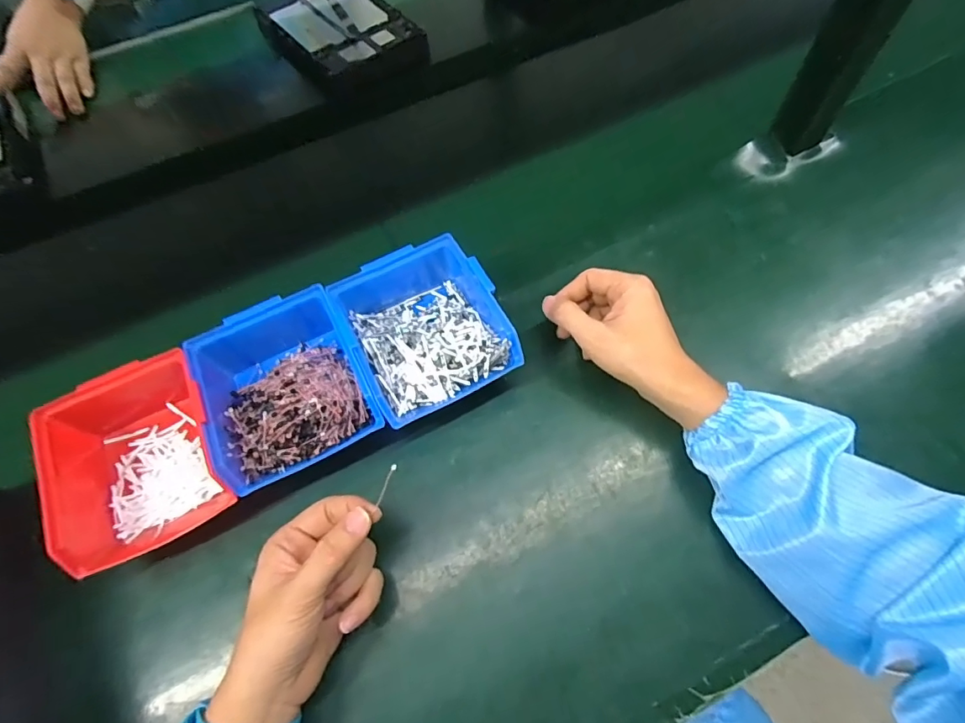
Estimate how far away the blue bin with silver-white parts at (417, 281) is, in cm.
41.8
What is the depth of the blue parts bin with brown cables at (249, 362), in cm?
39.7
